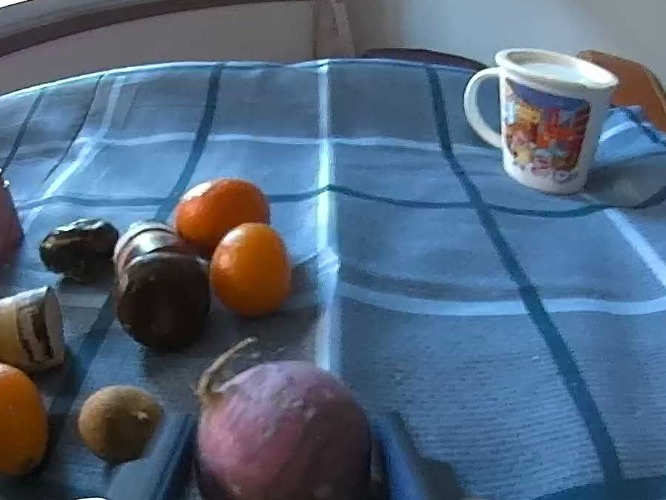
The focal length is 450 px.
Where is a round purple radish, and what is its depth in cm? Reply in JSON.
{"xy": [281, 433], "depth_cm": 9.6}
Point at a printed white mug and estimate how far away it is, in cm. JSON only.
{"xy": [555, 97], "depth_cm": 24.2}
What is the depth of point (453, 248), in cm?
23.5
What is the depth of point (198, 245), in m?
0.21
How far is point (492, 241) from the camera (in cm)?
24.0
